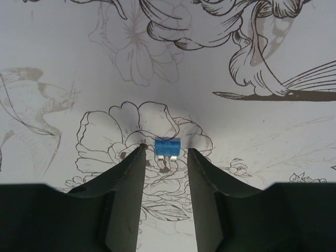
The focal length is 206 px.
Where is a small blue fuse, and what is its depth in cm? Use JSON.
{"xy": [168, 147], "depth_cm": 15.1}
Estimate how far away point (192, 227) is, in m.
0.215
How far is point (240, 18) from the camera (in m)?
0.106
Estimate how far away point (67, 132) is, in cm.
15.1
